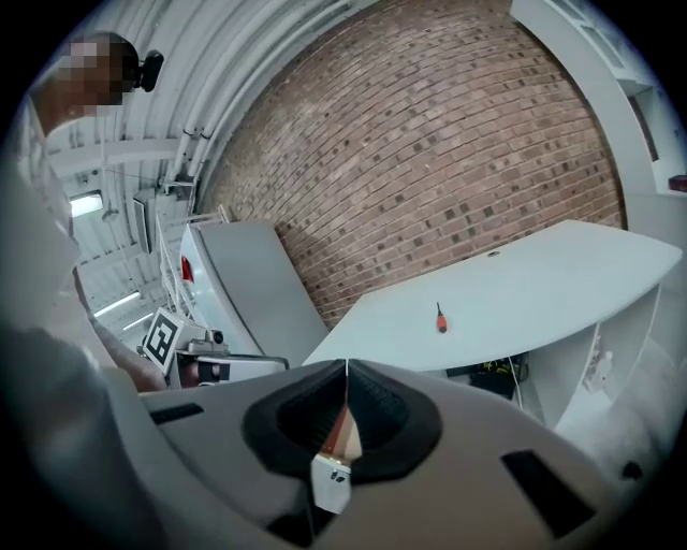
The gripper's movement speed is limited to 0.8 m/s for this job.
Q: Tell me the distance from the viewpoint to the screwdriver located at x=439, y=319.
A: 39.0 centimeters.
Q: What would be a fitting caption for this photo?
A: A gripper holds a small item near a white table with an orange-handled tool on it.
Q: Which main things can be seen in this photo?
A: Gripper, held item, table, orange-handled tool, brick wall, person, pipes, lights
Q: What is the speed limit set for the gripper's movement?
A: The gripper's speed limit is 0.8 m/s.
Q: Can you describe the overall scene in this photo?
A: A fisheye view from a gripper shows an indoor room with a brick wall and a white table that has a small orange-handled tool on it. The gripper's jaws hold a small item with a white end. A person whose face is pixelated stands at the left, under a white ceiling with pipes and lights.
